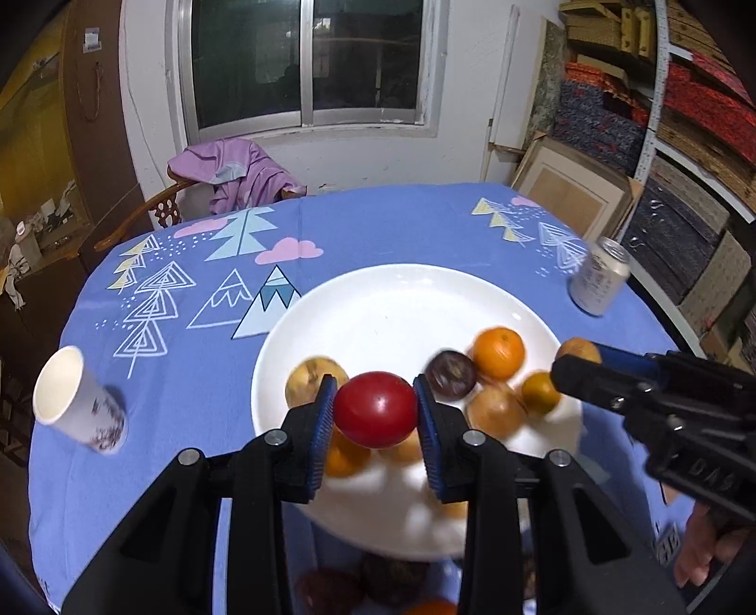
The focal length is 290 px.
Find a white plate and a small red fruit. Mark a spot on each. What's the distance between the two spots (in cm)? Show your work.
White plate: pixel (390, 317), depth ≈ 27.7 cm
Small red fruit: pixel (376, 406), depth ≈ 9.6 cm
Difference across the image ≈ 3.1 cm
Depth difference = 27.7 − 9.6 = 18.1 cm
Straight-line distance = √(difference across the image² + depth difference²) = √(3.1² + 18.1²) = 18.4 cm
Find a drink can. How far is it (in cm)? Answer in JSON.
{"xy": [605, 270], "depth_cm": 26.1}
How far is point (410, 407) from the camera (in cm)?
10.0
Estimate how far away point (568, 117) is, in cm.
97.9
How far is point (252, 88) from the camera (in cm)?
91.3
